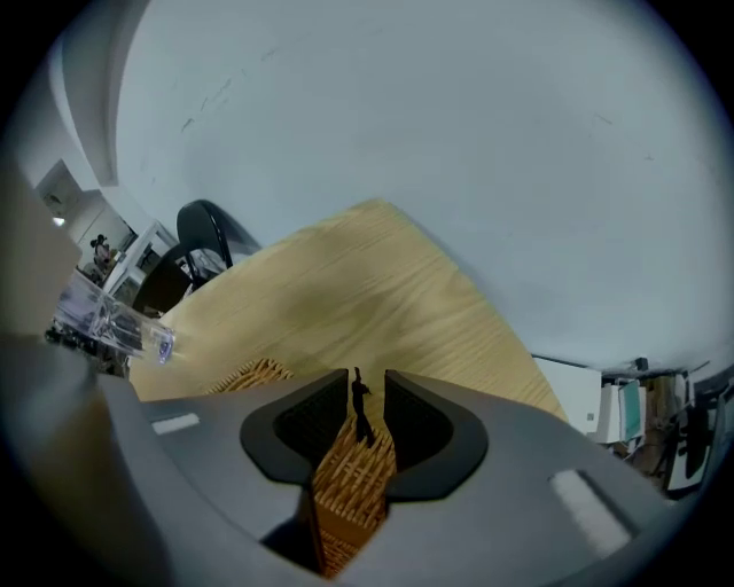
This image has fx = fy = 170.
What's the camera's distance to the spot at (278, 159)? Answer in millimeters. 227mm or so.
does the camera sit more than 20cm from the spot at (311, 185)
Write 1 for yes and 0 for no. 1
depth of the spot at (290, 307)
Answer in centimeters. 17.1cm or so.
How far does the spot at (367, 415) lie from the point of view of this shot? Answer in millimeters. Roughly 118mm.
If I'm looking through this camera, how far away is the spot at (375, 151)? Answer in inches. It's 7.1in away.
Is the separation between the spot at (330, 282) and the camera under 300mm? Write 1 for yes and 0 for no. 1
